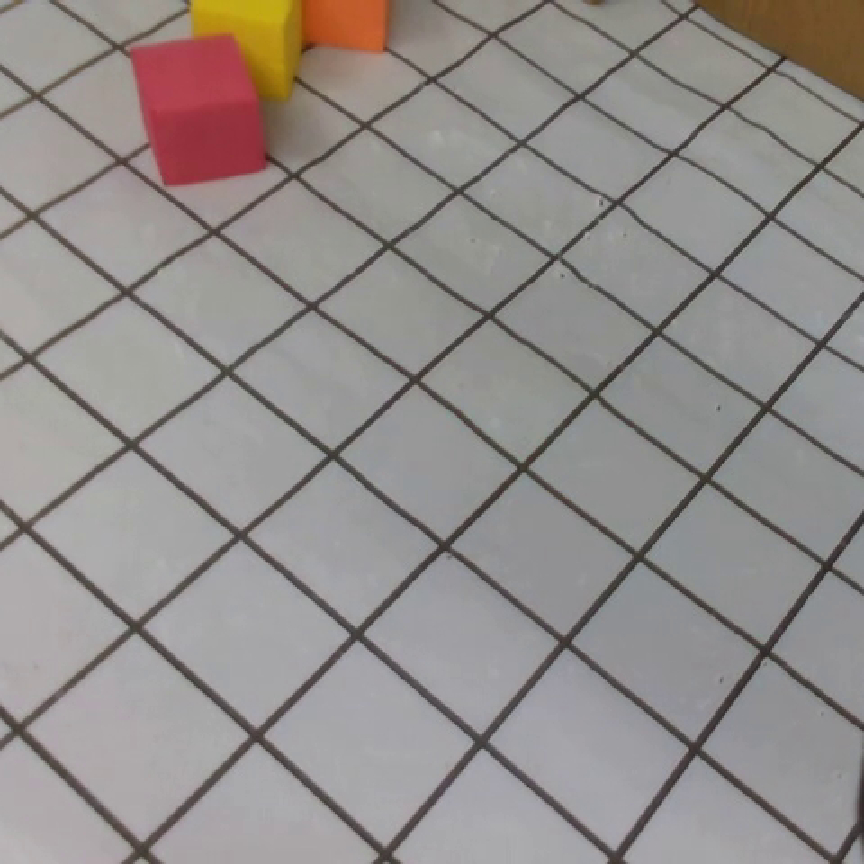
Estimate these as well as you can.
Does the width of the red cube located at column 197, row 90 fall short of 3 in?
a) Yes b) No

a)

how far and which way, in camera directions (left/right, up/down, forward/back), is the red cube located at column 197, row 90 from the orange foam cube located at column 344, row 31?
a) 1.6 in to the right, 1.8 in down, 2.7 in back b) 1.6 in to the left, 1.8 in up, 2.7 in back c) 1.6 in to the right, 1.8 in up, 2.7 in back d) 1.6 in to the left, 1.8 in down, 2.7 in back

d)

